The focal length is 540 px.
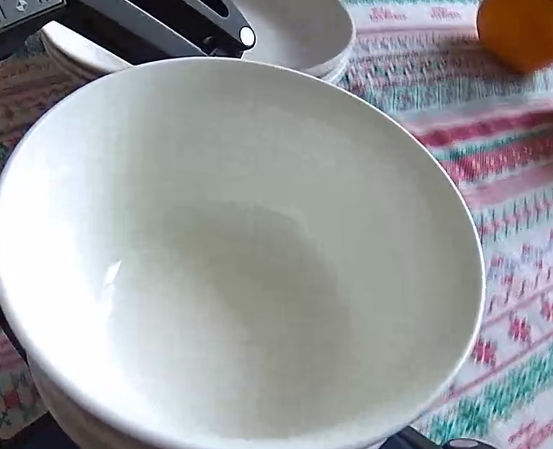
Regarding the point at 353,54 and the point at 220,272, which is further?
the point at 353,54

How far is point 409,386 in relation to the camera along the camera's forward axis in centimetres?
9.8

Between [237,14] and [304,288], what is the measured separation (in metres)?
0.105

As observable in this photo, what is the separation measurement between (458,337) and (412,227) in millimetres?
37

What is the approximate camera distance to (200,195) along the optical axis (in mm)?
146

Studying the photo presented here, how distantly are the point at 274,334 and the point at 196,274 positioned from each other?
0.086 feet

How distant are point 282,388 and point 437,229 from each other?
5.3 centimetres

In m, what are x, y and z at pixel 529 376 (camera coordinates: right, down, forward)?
(0.122, 0.069, 0.229)

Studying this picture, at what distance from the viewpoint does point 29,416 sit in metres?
0.170

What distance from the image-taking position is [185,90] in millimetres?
136

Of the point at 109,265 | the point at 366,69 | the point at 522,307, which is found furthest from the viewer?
the point at 366,69

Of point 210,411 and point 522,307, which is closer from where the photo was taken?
point 210,411

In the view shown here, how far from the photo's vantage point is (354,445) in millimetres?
80

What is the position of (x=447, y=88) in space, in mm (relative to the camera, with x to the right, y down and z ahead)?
(123, -99, 364)

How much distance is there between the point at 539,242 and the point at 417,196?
0.638 ft

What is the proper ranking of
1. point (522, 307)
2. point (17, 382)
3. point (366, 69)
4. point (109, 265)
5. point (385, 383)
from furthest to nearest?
1. point (366, 69)
2. point (522, 307)
3. point (17, 382)
4. point (109, 265)
5. point (385, 383)

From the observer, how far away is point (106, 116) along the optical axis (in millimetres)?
124

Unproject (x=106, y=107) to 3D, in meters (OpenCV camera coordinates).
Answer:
(-0.040, -0.029, 0.124)

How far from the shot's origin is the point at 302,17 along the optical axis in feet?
1.086

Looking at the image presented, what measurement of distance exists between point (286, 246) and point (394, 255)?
0.102 feet

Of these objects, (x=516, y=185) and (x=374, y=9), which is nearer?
(x=516, y=185)

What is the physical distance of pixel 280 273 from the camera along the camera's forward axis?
0.473ft

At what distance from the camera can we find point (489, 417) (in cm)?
21.1
